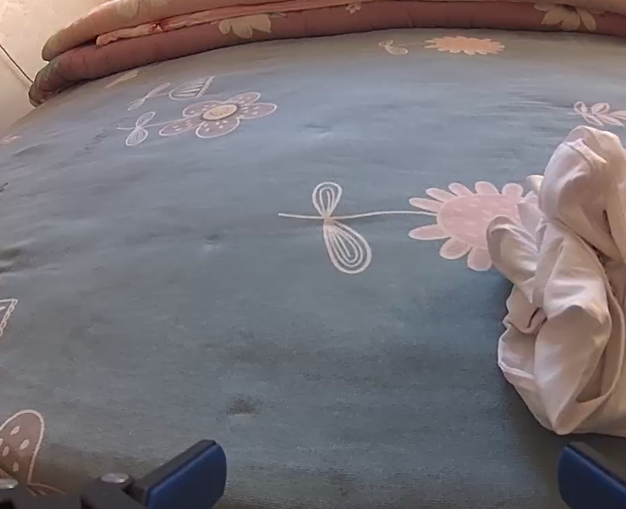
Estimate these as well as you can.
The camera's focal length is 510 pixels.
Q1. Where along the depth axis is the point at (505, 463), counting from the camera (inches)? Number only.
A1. 9.4

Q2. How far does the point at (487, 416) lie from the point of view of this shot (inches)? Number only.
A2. 10.4

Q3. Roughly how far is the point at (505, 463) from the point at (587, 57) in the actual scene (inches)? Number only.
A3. 32.2

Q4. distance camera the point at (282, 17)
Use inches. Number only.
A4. 43.4

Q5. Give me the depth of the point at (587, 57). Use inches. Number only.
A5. 30.7

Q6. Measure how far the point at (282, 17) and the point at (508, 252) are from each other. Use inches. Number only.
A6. 38.8

